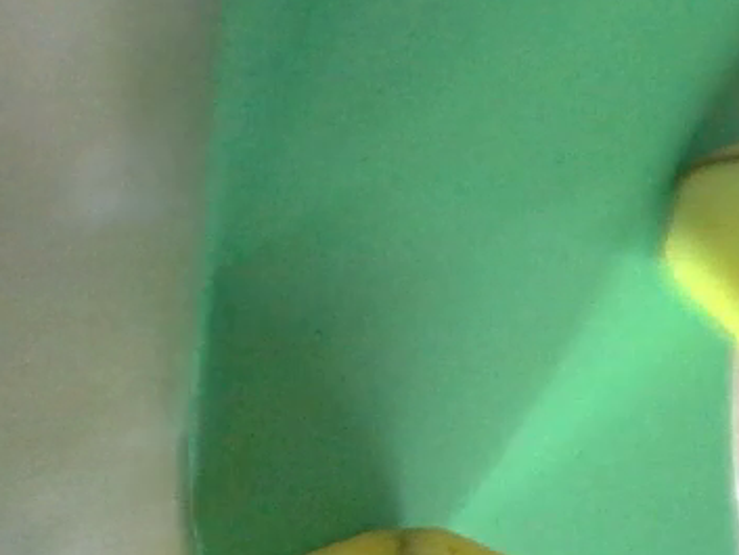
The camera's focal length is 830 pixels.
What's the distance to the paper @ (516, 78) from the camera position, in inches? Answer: I'd estimate 3in.
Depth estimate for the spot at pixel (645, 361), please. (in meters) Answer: It's about 0.12m away.
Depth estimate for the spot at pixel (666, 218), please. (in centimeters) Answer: Roughly 11cm.
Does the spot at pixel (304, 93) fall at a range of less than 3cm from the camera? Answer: No
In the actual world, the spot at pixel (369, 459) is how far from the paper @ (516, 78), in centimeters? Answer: That's roughly 4cm.
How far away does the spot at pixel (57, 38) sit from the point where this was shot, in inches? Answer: The depth is 2in.
